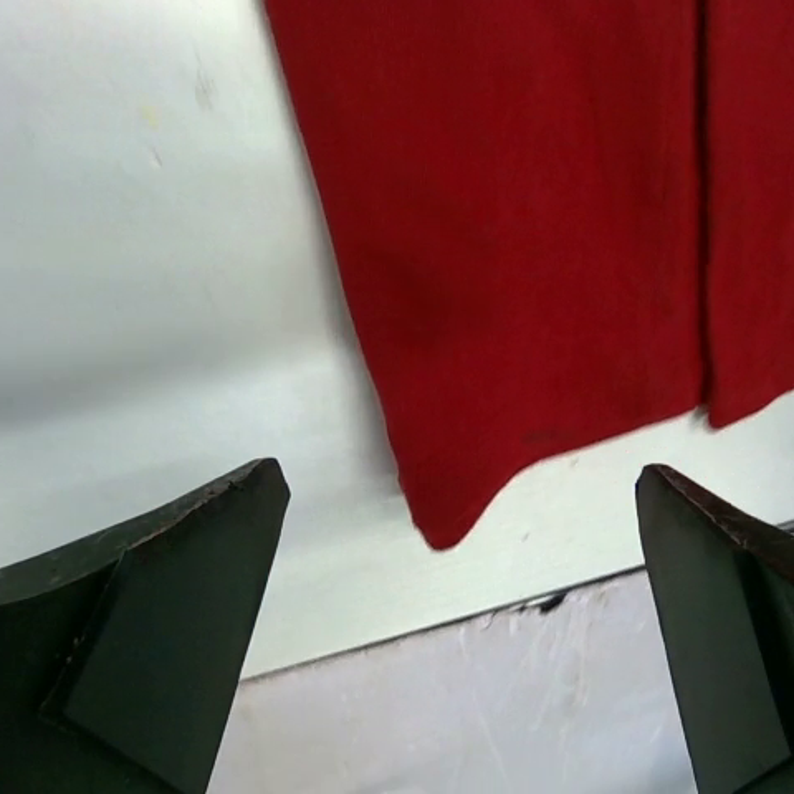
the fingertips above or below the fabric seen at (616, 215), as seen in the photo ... below
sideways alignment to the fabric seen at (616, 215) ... 0.05 m right
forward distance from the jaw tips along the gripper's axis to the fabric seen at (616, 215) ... 0.09 m
